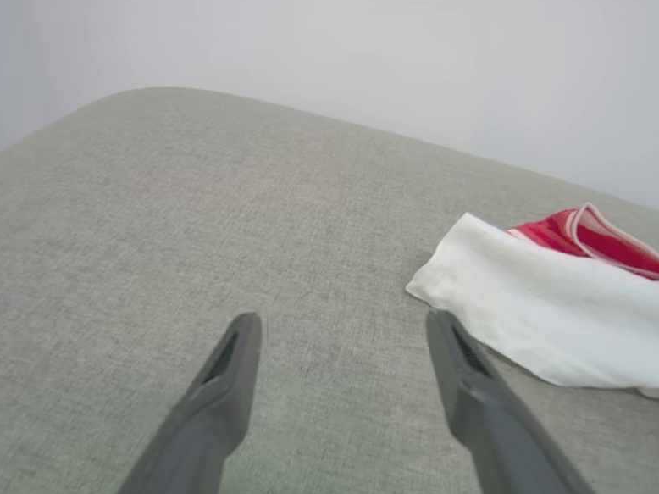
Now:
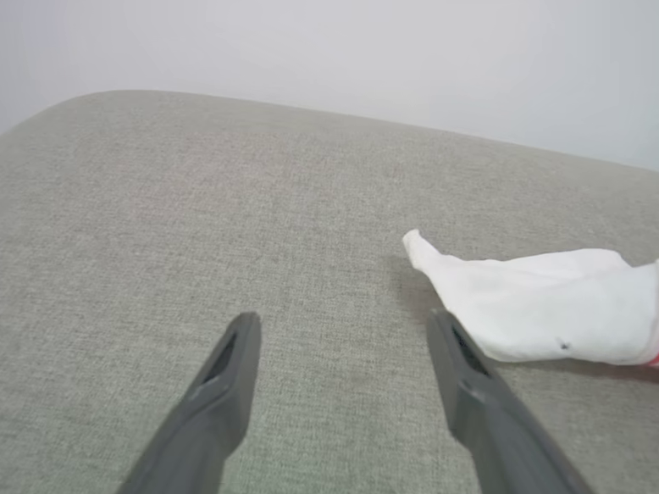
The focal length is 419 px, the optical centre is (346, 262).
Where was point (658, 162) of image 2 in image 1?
out of view
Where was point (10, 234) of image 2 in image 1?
[52, 235]
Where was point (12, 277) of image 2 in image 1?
[48, 285]
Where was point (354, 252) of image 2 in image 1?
[410, 298]
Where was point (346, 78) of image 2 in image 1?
[403, 97]
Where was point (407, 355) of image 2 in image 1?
hidden
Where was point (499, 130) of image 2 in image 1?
[557, 168]
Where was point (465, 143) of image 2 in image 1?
[529, 183]
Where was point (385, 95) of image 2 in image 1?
[442, 119]
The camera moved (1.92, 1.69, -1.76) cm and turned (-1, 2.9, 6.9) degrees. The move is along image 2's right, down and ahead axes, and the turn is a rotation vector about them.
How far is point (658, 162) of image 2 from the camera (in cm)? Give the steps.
Same point in image 1: out of view, so can't triangulate
Estimated depth ~ 55.6 cm
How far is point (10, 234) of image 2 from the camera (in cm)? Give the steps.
Same point in image 1: (52, 235)
Lens distortion: too large to triangulate
Estimated depth ~ 22.4 cm
